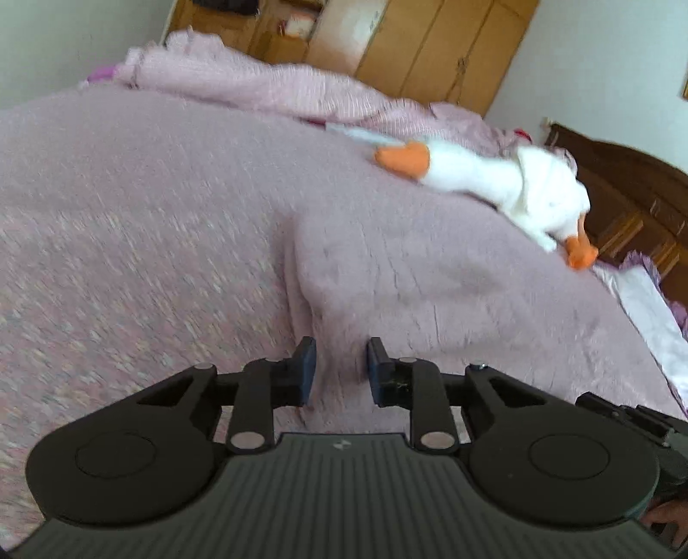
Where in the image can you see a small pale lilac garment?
(430,280)

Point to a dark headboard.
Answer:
(624, 194)

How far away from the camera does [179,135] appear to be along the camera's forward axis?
0.431 m

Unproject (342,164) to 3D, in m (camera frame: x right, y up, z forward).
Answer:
(-0.002, 0.202, 0.598)

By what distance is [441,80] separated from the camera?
2.353 m

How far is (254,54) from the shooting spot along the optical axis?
244.9 centimetres

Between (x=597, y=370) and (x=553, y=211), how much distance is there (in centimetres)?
63.0

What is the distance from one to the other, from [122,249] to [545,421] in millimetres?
280

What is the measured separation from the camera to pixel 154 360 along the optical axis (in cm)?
16.4

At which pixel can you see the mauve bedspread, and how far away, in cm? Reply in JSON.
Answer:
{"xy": [129, 237], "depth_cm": 23.0}

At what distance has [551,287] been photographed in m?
0.559

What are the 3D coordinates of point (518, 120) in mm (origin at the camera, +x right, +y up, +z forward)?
(1417, 1209, 2124)

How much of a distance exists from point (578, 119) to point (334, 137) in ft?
6.124

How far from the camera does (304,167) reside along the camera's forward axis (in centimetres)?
50.6

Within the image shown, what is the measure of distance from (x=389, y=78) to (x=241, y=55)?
5.880 ft

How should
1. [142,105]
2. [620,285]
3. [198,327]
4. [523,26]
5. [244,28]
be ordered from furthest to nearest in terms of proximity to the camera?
1. [244,28]
2. [523,26]
3. [620,285]
4. [142,105]
5. [198,327]

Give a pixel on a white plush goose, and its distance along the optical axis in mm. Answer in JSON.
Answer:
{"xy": [495, 181], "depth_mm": 785}

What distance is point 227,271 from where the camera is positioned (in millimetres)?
251

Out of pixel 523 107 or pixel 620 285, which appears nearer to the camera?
pixel 620 285

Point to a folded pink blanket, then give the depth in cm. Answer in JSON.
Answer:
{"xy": [258, 82], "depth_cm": 68.2}

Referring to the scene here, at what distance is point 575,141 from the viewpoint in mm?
1481
